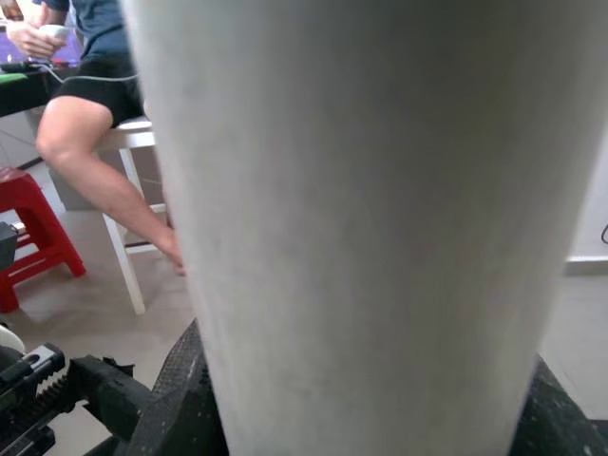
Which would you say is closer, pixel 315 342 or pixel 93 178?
pixel 315 342

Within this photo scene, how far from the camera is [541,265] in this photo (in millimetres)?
52

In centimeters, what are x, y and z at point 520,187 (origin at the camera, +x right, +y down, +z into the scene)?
(2.5, -0.4, 4.5)

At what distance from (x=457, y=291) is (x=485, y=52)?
0.028 metres

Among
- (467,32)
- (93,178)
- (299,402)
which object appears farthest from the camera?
(93,178)

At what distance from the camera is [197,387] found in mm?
65

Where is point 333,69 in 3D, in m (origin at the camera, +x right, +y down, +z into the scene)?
(0.003, -0.016, 0.041)

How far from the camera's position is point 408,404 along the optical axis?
0.188 feet

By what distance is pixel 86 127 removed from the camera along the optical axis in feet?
3.025

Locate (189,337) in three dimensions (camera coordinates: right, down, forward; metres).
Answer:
(-0.022, 0.022, 0.074)

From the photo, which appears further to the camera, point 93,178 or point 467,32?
point 93,178

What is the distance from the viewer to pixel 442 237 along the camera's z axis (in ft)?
0.152

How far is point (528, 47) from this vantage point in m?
0.040

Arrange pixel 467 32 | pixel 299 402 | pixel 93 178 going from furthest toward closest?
1. pixel 93 178
2. pixel 299 402
3. pixel 467 32

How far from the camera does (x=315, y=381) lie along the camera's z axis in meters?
0.058

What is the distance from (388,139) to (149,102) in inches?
1.25

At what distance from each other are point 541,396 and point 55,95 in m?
1.124

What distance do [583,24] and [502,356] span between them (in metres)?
0.043

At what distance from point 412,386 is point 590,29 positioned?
1.92 inches

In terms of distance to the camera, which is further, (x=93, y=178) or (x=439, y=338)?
(x=93, y=178)

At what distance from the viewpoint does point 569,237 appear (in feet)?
0.177

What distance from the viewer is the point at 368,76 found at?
41 millimetres

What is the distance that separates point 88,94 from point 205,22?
3.541 ft
